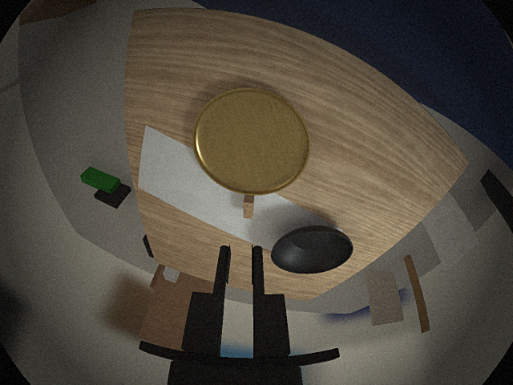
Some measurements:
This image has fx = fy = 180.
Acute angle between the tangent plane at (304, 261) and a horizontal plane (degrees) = 41
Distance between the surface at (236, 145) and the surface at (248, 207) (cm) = 16
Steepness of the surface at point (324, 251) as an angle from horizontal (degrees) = 32
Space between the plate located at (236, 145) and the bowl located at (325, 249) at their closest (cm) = 12
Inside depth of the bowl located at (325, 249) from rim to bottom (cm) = 6
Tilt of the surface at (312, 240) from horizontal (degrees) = 0
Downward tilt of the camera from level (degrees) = 49
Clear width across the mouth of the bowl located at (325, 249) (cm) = 25
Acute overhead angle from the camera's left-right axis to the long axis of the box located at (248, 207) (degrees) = 88
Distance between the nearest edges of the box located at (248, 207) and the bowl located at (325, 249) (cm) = 10
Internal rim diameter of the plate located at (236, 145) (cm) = 24
